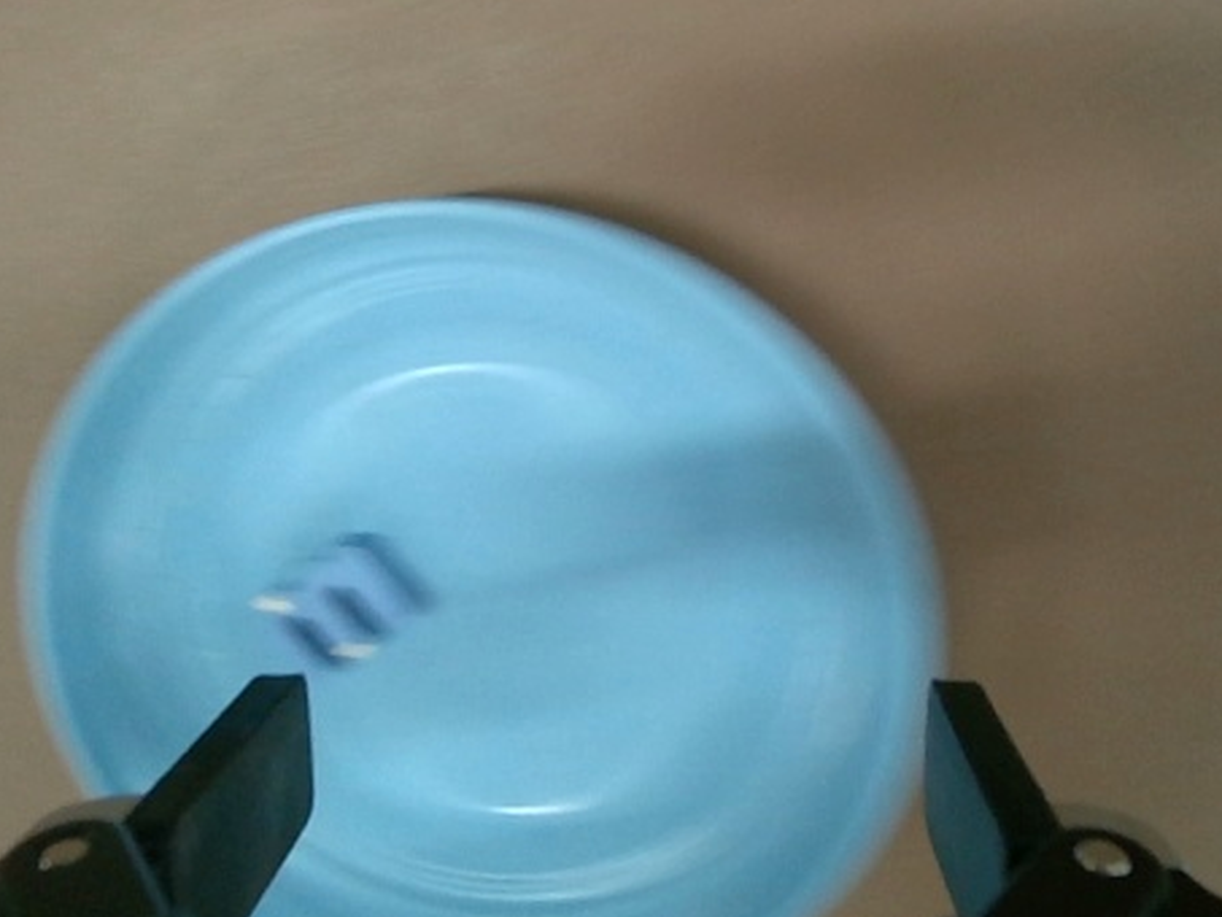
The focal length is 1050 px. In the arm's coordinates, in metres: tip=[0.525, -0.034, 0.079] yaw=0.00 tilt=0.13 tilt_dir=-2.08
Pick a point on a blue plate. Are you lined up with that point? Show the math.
Blue plate: at (702, 492)
Where the gripper would land: (659, 543)
Gap right in the image ≈ 0.010 m
Gap up in the image ≈ 0.013 m
Image right, in the arm's axes = (cos(yaw), sin(yaw)) = (cos(0.00), sin(0.00)) = (1.000, 0.000)
Image up, in the arm's axes = (-sin(yaw), cos(yaw)) = (0.000, 1.000)
Move = gap right * image right + gap up * image up = 0.010 * (1.000, 0.000) + 0.013 * (0.000, 1.000) = (0.010, 0.013) m
Target = tip + move = (0.525, -0.034) + (0.010, 0.013) = (0.535, -0.021) m
Length of the move = sqrt(0.010^2 + 0.013^2) = 0.016 m
Lined up (within 0.02 m)? 0.016 < 0.02, so yes
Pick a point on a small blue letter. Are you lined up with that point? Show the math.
Small blue letter: at (352, 600)
Where the gripper would land: (659, 543)
Gap right in the image ≈ -0.072 m
Gap up in the image ≈ -0.011 m
Image right, in the arm's axes = (cos(yaw), sin(yaw)) = (cos(0.00), sin(0.00)) = (1.000, 0.000)
Image up, in the arm's axes = (-sin(yaw), cos(yaw)) = (0.000, 1.000)
Move = gap right * image right + gap up * image up = -0.072 * (1.000, 0.000) + (-0.011) * (0.000, 1.000) = (-0.072, -0.011) m
Target = tip + move = (0.525, -0.034) + (-0.072, -0.011) = (0.453, -0.045) m
Length of the move = sqrt((-0.072)^2 + (-0.011)^2) = 0.073 m
Lined up (within 0.02 m)? 0.073 >= 0.02, so no
